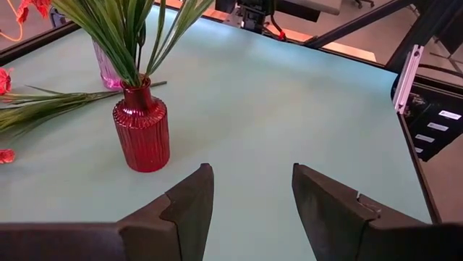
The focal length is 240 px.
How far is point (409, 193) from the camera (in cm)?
34.8
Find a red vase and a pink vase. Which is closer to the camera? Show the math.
Red vase: pixel (140, 111), depth ≈ 25.4 cm
Pink vase: pixel (110, 77), depth ≈ 39.6 cm
Comparison: 25.4 < 39.6
Closer: red vase
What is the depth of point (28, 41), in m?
0.448
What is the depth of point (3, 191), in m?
0.263
